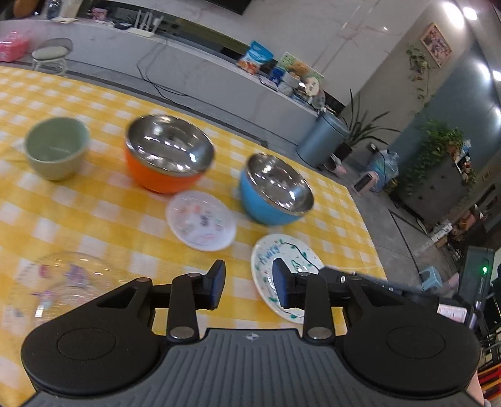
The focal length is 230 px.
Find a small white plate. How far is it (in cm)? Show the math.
Position in the image: (200, 221)
Endpoints: (171, 200), (231, 243)
Size in pixels = sqrt((231 - 171)^2 + (243 - 200)^2) = 74 px
Real size: about 9.6 cm
Depth = focal length * real size / size in pixels = 230 * 9.6 / 74 = 29.8 cm
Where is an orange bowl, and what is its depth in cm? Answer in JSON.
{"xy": [166, 156], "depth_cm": 30.4}
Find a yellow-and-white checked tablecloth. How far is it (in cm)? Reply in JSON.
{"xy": [94, 206], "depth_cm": 23.4}
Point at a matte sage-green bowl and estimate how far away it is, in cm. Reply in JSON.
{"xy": [56, 147], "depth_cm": 22.4}
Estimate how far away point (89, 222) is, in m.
0.219
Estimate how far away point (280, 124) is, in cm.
164.5
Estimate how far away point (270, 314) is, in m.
0.270
